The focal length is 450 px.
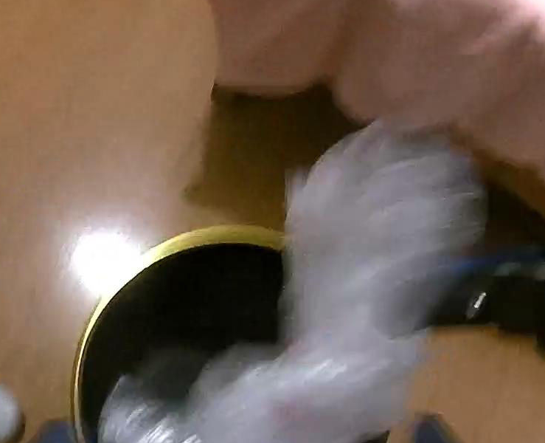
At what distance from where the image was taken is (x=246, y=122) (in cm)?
59.3

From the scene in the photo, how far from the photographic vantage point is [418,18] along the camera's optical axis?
329 mm

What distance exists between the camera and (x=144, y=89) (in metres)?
0.572

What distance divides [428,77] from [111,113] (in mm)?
377

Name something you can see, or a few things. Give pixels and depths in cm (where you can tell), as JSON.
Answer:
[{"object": "pink cloth", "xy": [422, 4], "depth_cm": 31.8}, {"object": "round bin", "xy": [164, 292]}]

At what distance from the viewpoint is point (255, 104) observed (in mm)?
609

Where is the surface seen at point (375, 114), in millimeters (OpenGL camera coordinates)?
(98, 104, -417)

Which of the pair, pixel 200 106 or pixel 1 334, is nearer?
pixel 1 334

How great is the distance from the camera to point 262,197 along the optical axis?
0.551m

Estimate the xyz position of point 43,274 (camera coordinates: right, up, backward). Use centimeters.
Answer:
(-24.2, -4.9, -43.4)

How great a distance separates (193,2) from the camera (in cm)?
66.9

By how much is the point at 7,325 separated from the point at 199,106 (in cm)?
35.9

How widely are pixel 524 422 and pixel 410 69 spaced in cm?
44.5

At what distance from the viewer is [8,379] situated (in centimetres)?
37.8

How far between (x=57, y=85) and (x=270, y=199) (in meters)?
0.321

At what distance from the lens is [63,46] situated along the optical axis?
568mm

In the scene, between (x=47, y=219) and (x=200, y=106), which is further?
(x=200, y=106)

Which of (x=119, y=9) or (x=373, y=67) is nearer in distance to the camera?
(x=373, y=67)
